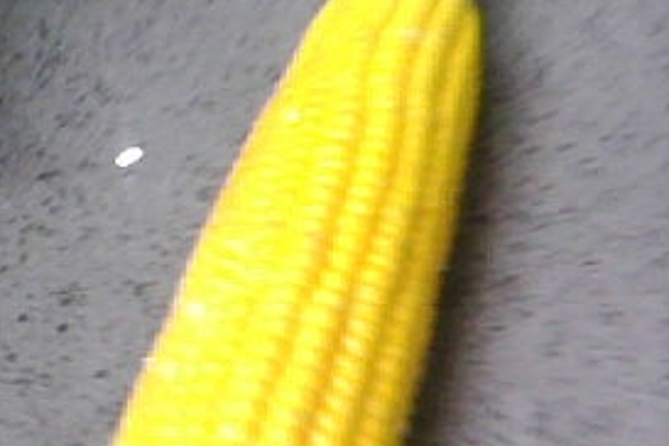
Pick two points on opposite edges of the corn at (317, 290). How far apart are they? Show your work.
True span ≈ 4.8 cm
Opposite edges: (195, 253), (431, 325)
Apparent span = √((431 - 195)² + (325 - 253)²) = 247 px
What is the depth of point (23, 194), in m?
0.301
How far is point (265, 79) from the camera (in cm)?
31.5
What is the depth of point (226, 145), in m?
0.303
